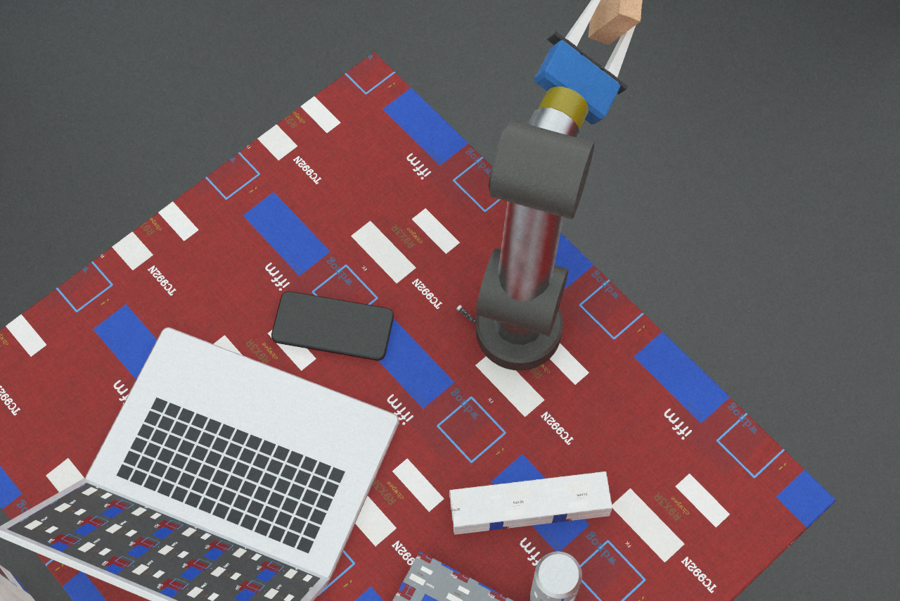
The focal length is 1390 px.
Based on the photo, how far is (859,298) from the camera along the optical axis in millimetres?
2681

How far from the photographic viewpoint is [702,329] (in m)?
2.66

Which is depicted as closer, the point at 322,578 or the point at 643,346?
the point at 322,578

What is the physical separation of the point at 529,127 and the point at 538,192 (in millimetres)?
72

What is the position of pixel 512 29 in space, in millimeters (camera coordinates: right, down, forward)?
(132, -573, 2935)

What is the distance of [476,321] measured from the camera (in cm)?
178.4

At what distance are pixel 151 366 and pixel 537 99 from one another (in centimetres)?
131.9

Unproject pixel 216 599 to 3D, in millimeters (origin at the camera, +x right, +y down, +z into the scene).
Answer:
(-258, 330, 1530)

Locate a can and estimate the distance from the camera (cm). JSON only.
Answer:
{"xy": [556, 578], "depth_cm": 154.9}

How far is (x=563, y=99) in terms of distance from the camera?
174.4 cm

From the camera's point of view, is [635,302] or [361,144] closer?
[361,144]

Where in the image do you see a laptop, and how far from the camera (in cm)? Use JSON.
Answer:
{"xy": [216, 482], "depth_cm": 172.1}

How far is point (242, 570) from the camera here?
161.9 cm

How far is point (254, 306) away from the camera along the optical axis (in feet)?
6.00

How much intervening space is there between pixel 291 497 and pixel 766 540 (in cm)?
58.7

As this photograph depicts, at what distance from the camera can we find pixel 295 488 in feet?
5.63

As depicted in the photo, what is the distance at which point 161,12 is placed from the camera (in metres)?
2.96

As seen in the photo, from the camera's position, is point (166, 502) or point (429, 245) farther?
point (429, 245)

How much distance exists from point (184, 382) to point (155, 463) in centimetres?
11.1
